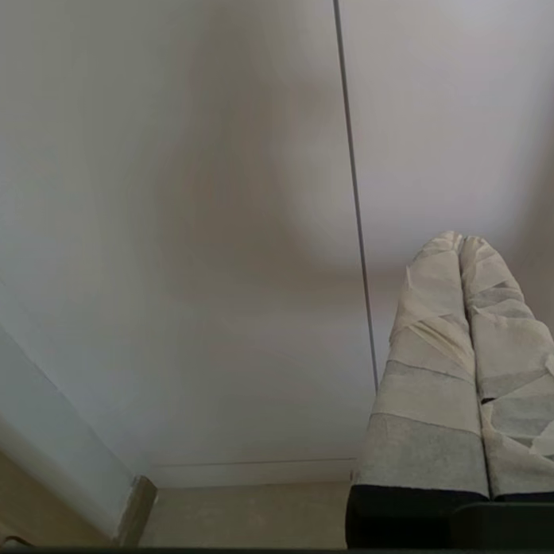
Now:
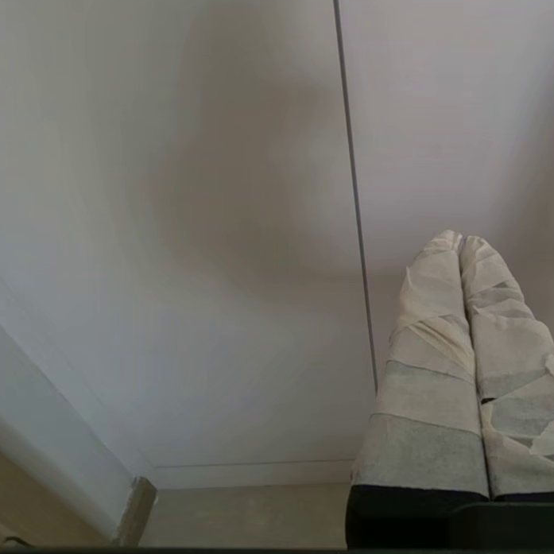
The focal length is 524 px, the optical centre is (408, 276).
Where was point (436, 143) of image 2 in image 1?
[437, 143]
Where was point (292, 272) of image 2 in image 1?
[292, 272]
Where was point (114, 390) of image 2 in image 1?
[114, 390]
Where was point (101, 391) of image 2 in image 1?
[101, 391]
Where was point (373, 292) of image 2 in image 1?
[373, 291]
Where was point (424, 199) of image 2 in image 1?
[425, 199]
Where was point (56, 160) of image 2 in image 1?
[54, 160]
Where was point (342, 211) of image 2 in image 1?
[342, 211]
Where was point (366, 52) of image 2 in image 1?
[366, 52]
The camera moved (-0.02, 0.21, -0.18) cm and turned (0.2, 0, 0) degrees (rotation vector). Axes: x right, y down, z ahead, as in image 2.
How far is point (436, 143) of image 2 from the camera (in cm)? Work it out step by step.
In image 1: (437, 143)
Lens distortion: small
Without the rotation = (437, 143) rotated by (-0.2, 0, 0) degrees = (437, 145)
Parallax in y = 145 - 143 = 2 px, too small to triangulate
Depth ~ 53.7 cm
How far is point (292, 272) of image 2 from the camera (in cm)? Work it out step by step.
In image 1: (292, 272)
Lens distortion: small
Without the rotation = (292, 272) rotated by (-0.2, 0, 0) degrees = (292, 274)
Parallax in y = 274 - 272 = 2 px, too small to triangulate
Depth ~ 65.4 cm
